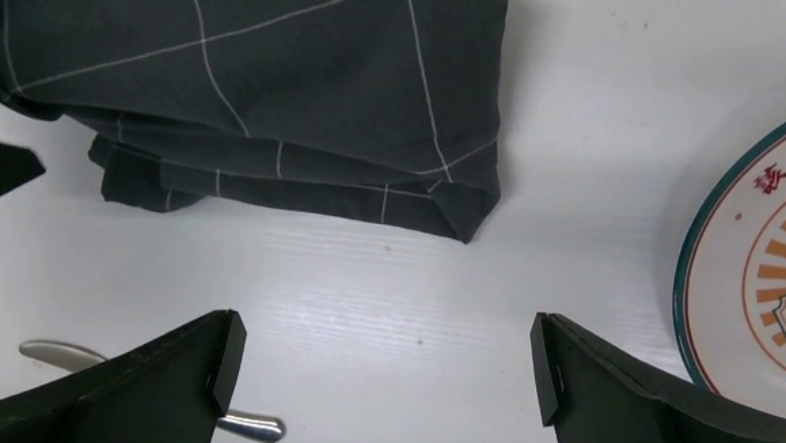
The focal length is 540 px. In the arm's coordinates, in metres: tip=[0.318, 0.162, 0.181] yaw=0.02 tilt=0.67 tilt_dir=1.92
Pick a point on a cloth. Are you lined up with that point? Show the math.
Cloth: pixel (314, 72)
Where the gripper would land if it went straight down: (468, 222)
Offset right in the picture ≈ -0.065 m
Offset up in the picture ≈ 0.077 m
Picture right, in the arm's axes = (cos(yaw), sin(yaw)) = (cos(0.02), sin(0.02)) = (1.000, 0.020)
Picture up, in the arm's axes = (-sin(yaw), cos(yaw)) = (-0.020, 1.000)
Move = offset right × picture right + offset up × picture up = -0.065 × (1.000, 0.020) + 0.077 × (-0.020, 1.000) = (-0.067, 0.076) m
Goal = tip + move = (0.318, 0.162) + (-0.067, 0.076) = (0.251, 0.238) m
Distance to move = √((-0.067)² + 0.076²) = 0.101 m
Lined up (within 0.02 m)? 0.101 ≥ 0.02, so no
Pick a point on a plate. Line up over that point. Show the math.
Plate: pixel (751, 280)
Where the gripper would land if it went straight down: (468, 222)
Offset right in the picture ≈ 0.148 m
Offset up in the picture ≈ -0.025 m
Picture right, in the arm's axes = (cos(yaw), sin(yaw)) = (cos(0.02), sin(0.02)) = (1.000, 0.020)
Picture up, in the arm's axes = (-sin(yaw), cos(yaw)) = (-0.020, 1.000)
Move = offset right × picture right + offset up × picture up = 0.148 × (1.000, 0.020) + (-0.025) × (-0.020, 1.000) = (0.148, -0.022) m
Goal = tip + move = (0.318, 0.162) + (0.148, -0.022) = (0.466, 0.140) m
Distance to move = √(0.148² + (-0.022)²) = 0.150 m
Already lined up (within 0.02 m)? 0.150 ≥ 0.02, so no
